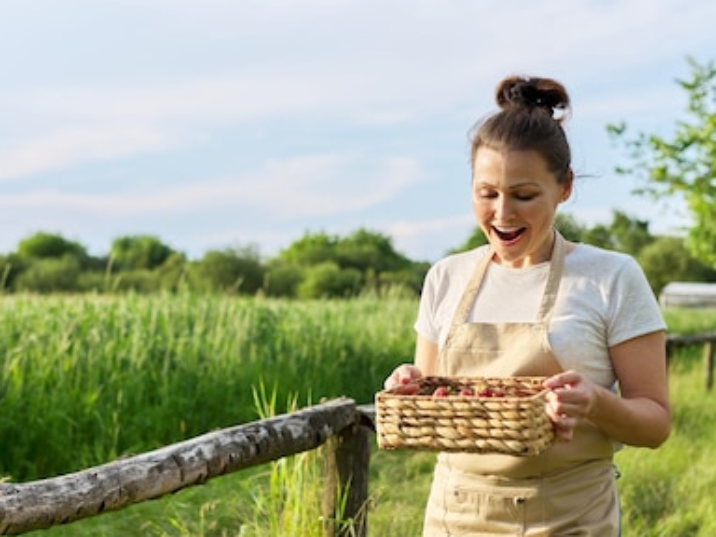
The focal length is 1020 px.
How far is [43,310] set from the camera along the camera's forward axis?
27.7ft

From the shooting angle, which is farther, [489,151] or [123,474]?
[123,474]

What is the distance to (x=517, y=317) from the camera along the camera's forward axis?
2.44 m

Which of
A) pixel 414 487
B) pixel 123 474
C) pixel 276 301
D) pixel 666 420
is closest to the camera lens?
pixel 666 420

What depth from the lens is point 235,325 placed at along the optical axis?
8736mm

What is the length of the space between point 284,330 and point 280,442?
6346mm

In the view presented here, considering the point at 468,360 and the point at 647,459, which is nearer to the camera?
the point at 468,360

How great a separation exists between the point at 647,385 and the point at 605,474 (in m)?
0.26

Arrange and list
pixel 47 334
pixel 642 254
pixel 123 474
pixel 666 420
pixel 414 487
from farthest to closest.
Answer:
pixel 642 254 > pixel 47 334 > pixel 414 487 > pixel 123 474 > pixel 666 420

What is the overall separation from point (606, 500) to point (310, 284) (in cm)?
2375

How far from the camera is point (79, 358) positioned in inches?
285

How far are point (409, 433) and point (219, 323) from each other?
6.37 m

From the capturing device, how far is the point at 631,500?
19.5ft

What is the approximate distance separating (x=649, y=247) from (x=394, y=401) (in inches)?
2072

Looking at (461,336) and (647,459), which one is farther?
(647,459)

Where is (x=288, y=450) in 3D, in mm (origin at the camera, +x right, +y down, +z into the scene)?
(-227, 589, 3265)

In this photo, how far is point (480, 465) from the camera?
2398 millimetres

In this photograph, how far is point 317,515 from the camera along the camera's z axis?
11.4ft

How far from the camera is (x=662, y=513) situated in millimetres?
5835

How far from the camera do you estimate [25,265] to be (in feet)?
59.5

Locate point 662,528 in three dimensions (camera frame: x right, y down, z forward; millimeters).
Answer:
(1613, 1378, 5367)

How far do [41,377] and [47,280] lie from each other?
11571 mm

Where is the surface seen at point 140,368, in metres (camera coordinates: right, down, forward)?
(-1.58, 0.73, 7.33)
